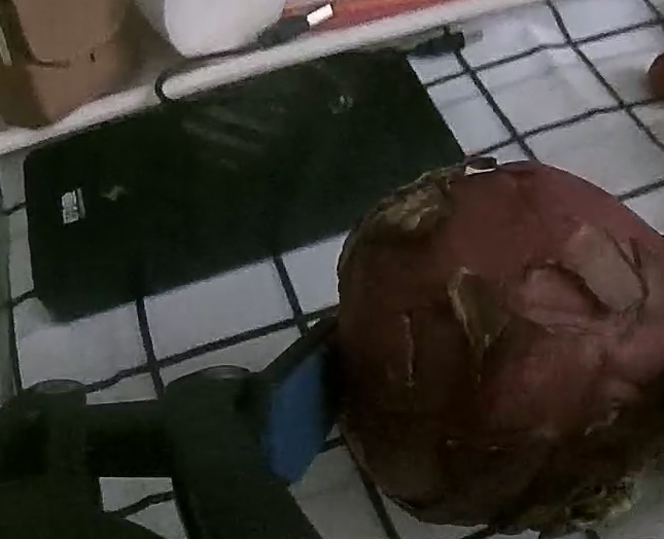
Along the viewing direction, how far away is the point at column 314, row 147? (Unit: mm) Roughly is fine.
257
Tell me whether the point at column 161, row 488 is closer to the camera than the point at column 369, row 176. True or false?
true
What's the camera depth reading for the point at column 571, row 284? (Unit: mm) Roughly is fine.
110
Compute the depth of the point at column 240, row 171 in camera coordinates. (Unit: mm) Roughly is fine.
253
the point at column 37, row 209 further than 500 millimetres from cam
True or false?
false
